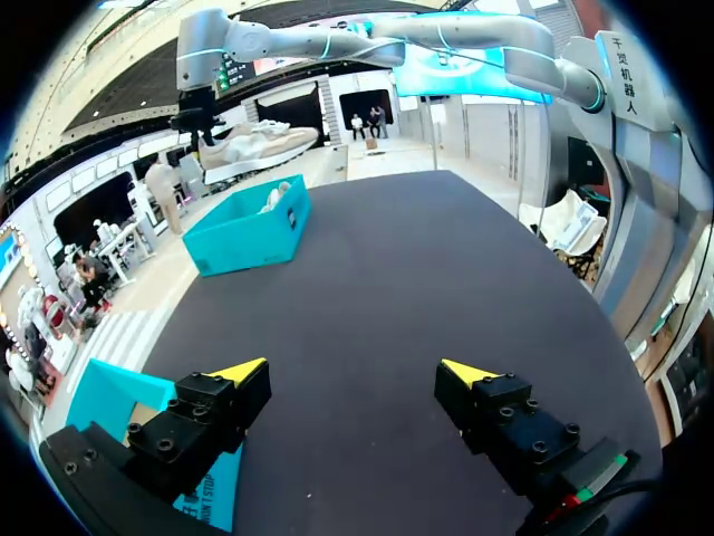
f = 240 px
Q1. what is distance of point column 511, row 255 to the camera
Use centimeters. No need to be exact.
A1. 44 cm

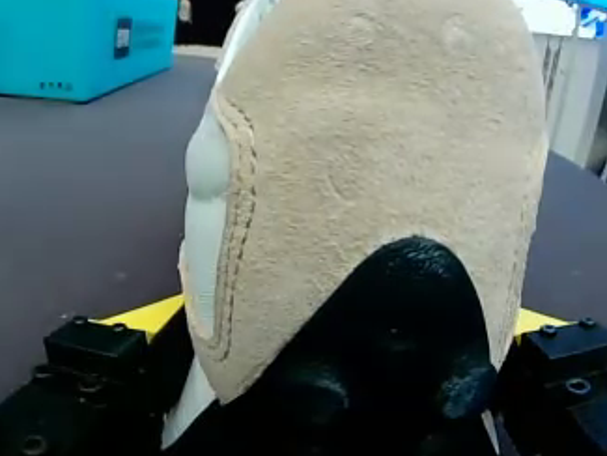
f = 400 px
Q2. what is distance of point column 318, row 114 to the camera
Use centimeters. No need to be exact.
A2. 5 cm

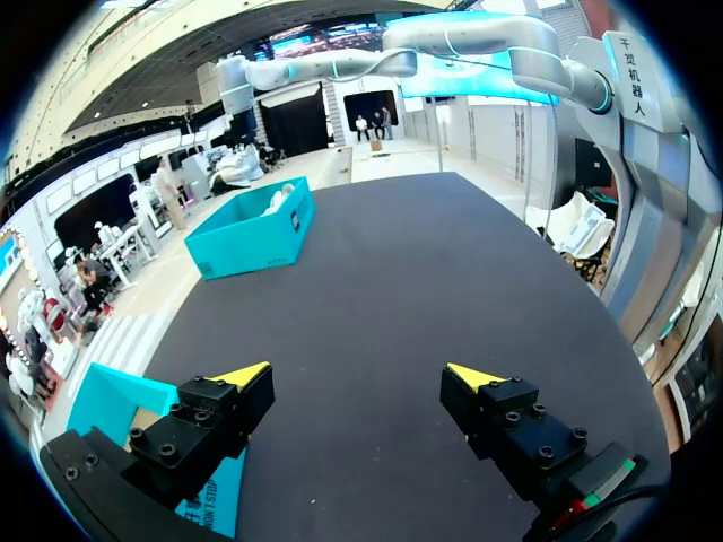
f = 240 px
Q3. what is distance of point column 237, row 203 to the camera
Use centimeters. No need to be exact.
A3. 81 cm

